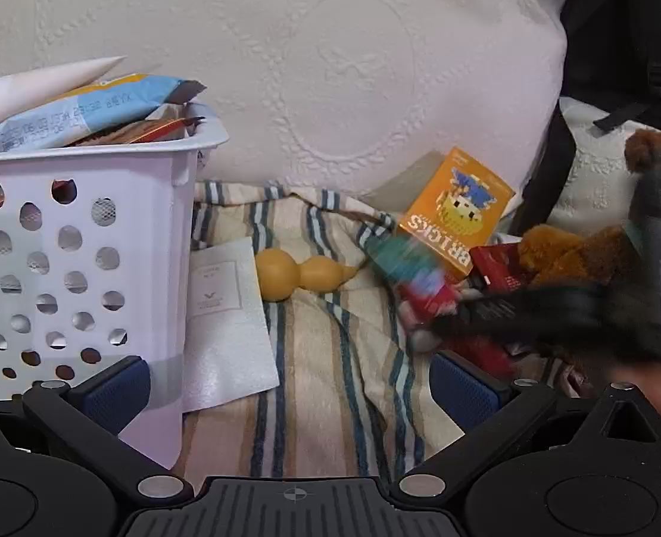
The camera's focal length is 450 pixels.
[INFO] point 605,31 depth estimate: 17.4in.
[INFO] point 554,19 range from camera: 17.4in.
[INFO] camera-to-point 30,87 distance: 6.8in.
[INFO] point 77,327 depth (from camera): 5.1in.
[INFO] point 145,337 z-depth: 5.6in.
[INFO] depth of point 39,161: 3.9in.
[INFO] depth reading for point 146,158: 4.4in.
